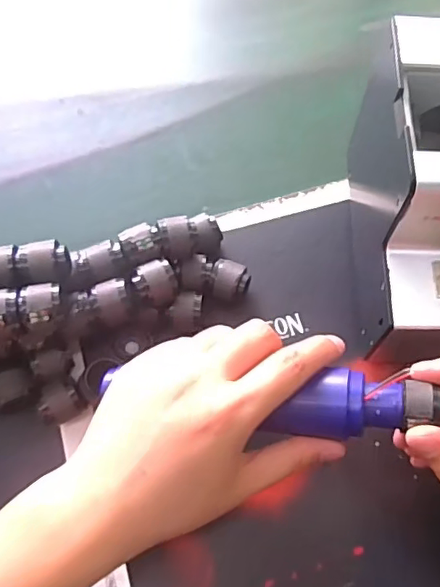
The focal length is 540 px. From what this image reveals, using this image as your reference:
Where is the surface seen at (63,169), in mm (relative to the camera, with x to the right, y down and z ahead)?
(-126, -101, 475)

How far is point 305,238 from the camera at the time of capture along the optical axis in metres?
0.43

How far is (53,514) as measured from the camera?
266 mm

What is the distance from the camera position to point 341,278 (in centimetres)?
41.6

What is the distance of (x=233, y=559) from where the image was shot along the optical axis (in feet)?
1.12

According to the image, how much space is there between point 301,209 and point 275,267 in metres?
0.06

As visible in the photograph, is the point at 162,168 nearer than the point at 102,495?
No

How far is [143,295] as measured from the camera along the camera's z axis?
364 millimetres

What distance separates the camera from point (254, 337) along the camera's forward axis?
11.42 inches

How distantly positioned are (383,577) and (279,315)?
7.64 inches

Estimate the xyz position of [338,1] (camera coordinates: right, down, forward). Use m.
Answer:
(0.119, -0.282, 0.530)

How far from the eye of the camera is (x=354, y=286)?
1.347 ft

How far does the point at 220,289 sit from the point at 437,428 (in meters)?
0.18

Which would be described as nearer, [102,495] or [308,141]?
[102,495]

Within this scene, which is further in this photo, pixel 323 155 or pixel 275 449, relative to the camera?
pixel 323 155

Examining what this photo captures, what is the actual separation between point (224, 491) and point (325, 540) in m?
0.12

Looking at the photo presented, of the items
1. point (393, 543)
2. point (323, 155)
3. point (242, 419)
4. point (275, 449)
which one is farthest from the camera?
point (323, 155)

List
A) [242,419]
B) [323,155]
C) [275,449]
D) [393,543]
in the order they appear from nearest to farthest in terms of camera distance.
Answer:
[242,419]
[275,449]
[393,543]
[323,155]

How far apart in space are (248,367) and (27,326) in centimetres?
14.0

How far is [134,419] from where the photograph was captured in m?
0.27

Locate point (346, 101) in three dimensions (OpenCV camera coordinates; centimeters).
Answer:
(11.6, -16.9, 47.7)

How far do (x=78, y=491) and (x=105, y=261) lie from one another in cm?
15.7

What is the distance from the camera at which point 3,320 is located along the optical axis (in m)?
0.33
